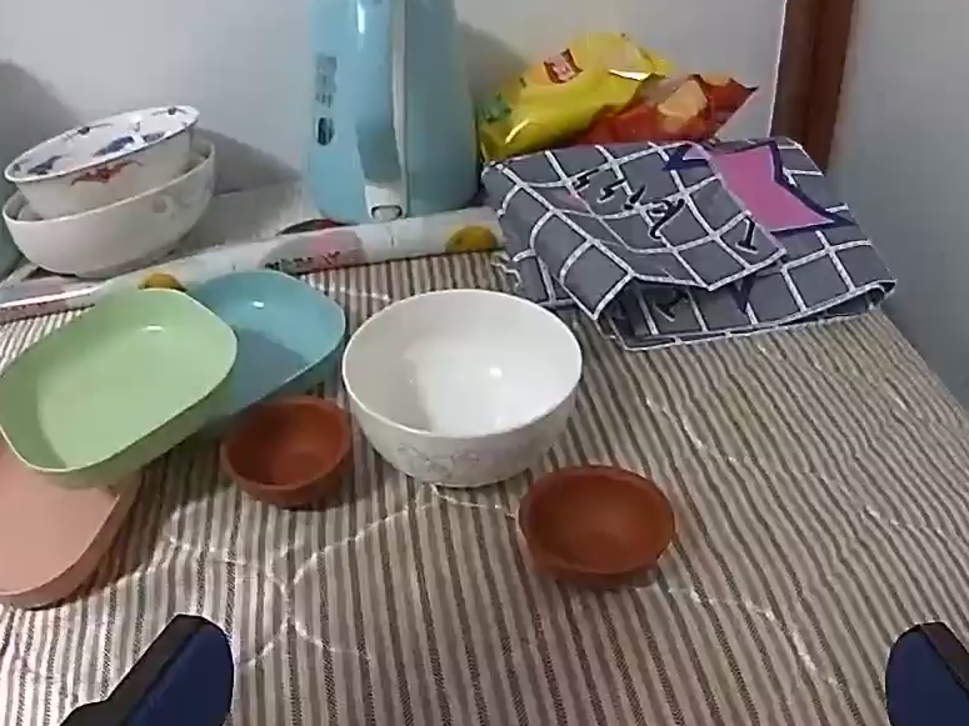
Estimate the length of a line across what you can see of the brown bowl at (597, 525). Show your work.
Actual span ≈ 7.2 cm
Edge pixels: (519, 525), (674, 525)
Apparent span = 674 - 519 = 155 px
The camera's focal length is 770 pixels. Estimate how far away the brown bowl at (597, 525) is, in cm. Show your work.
Depth = focal length · actual span / apparent span = 770 · 7.2 / 155 = 35.8 cm
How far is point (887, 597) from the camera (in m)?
0.351
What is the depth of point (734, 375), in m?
0.486
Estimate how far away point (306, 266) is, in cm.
55.2
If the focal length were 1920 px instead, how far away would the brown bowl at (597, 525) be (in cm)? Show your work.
Depth = focal length · actual span / apparent span = 1920 · 7.2 / 155 = 89.2 cm
